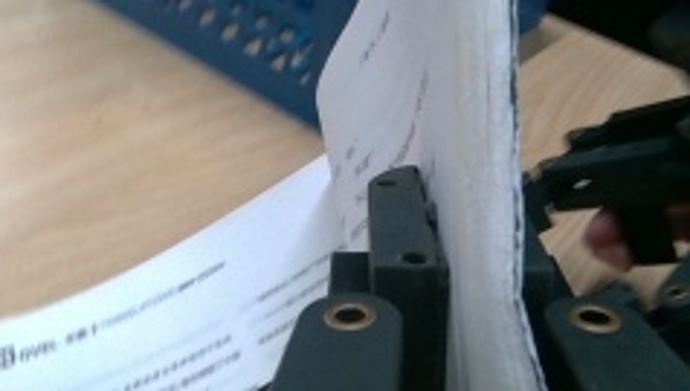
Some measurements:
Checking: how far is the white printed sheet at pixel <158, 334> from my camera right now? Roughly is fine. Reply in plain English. It's about 23 cm away.
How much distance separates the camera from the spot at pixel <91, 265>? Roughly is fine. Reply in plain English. The depth is 25 cm.
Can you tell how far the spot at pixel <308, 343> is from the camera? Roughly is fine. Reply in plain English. Around 7 cm.
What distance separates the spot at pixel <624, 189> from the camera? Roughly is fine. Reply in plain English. The camera is 21 cm from the spot at pixel <624, 189>.
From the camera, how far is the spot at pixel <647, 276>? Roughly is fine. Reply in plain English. 28 cm or so.
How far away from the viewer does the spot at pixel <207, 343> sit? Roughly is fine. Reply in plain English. Close to 22 cm.
